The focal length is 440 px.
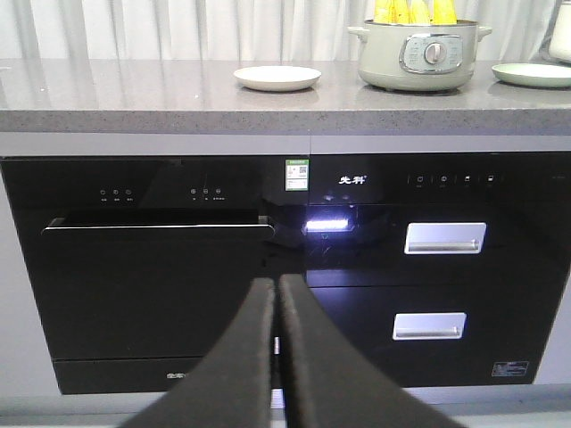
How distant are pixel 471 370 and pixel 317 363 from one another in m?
1.196

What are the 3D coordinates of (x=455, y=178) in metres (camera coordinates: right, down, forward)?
(0.354, -0.034, 0.874)

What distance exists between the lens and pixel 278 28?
133.6 centimetres

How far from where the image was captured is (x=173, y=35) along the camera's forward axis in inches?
52.60

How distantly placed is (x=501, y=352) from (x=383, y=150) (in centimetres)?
61.9

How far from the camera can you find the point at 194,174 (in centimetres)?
85.5

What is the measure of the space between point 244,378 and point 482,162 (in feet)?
2.930

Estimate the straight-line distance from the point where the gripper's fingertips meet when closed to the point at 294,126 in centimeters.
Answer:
70.9

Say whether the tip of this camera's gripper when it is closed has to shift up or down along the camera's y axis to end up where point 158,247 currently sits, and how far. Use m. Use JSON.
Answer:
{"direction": "down", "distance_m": 0.075}

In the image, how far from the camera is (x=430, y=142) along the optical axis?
0.838m

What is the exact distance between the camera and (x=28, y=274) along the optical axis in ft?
3.033

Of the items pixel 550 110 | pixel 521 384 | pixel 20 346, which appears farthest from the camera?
pixel 521 384

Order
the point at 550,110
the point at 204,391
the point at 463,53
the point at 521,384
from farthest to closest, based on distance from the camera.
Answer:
1. the point at 521,384
2. the point at 463,53
3. the point at 550,110
4. the point at 204,391

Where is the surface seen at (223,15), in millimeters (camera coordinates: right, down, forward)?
(-153, -534, 1310)

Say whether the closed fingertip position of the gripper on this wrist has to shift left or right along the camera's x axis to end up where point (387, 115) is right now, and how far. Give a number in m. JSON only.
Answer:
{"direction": "right", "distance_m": 0.203}

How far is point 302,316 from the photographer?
93 mm

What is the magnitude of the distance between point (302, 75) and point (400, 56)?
248 mm

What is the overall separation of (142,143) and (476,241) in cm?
70.7

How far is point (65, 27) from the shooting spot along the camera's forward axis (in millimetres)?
1340

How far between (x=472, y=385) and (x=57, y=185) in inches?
42.18

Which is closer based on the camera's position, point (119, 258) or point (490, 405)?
point (119, 258)

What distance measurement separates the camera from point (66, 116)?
79.2 centimetres

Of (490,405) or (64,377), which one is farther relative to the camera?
(490,405)

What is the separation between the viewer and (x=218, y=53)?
136.0 cm

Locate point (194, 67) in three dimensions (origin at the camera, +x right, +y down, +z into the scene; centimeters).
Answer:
(-22.4, -35.9, 123.1)

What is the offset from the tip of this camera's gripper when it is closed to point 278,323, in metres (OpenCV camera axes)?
(0.000, -0.002, -0.021)

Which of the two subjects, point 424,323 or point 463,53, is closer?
point 463,53
